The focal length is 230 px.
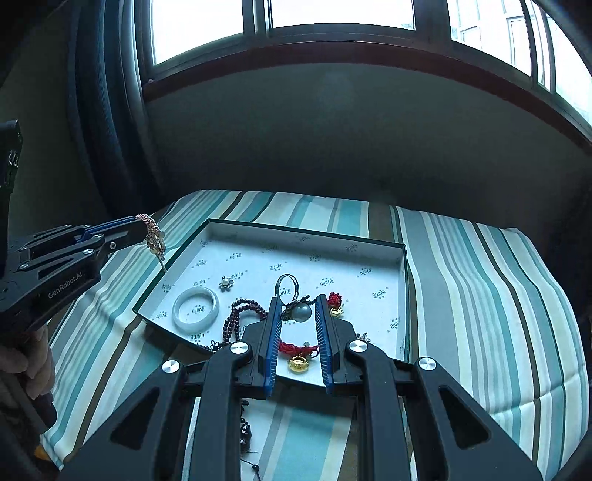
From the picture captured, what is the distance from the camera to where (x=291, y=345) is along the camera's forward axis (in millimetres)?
227

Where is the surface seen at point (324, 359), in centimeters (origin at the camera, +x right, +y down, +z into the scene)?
(1.0, 4.3, 7.9)

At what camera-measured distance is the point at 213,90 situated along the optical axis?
0.574 m

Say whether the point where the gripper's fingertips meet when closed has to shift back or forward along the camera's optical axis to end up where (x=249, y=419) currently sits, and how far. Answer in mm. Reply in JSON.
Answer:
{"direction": "forward", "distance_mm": 44}

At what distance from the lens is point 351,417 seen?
169 mm

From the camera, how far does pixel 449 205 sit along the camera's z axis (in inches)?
25.31

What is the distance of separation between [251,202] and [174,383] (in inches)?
19.19

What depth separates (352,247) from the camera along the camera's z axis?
0.328 m

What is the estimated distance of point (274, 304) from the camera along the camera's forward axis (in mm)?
113

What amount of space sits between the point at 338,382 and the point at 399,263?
28.0 cm

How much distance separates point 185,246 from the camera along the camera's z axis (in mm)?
337

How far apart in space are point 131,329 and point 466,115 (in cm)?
91.3

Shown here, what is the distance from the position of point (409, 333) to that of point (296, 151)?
0.628 metres

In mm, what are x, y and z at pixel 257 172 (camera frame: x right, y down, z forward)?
(-144, -267, 758)

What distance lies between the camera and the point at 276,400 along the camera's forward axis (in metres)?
0.189

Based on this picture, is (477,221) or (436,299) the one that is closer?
(436,299)

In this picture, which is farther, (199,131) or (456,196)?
(199,131)

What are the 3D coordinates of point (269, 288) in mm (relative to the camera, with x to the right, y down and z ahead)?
(-39, 55, 302)

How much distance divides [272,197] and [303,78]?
0.372m

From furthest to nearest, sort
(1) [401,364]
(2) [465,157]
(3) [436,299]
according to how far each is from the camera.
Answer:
1. (2) [465,157]
2. (3) [436,299]
3. (1) [401,364]

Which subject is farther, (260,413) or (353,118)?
(353,118)

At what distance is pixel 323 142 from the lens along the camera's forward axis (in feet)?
2.080

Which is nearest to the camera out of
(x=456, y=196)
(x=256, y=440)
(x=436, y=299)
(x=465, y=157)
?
(x=256, y=440)

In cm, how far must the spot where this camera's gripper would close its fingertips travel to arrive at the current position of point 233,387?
7.3

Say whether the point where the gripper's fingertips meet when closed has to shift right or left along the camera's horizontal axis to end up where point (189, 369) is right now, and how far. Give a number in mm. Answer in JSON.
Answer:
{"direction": "left", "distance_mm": 42}

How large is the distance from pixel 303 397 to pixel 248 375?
16.3cm

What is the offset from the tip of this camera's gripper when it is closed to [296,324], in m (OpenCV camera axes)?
(-0.003, 0.054, 0.129)
